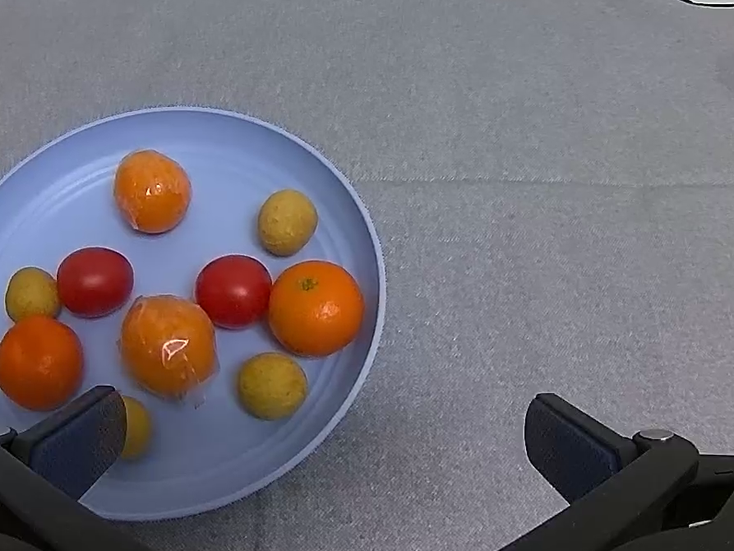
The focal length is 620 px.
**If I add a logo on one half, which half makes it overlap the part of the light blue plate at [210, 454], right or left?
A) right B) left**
B

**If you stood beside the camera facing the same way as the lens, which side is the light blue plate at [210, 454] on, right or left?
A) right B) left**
B

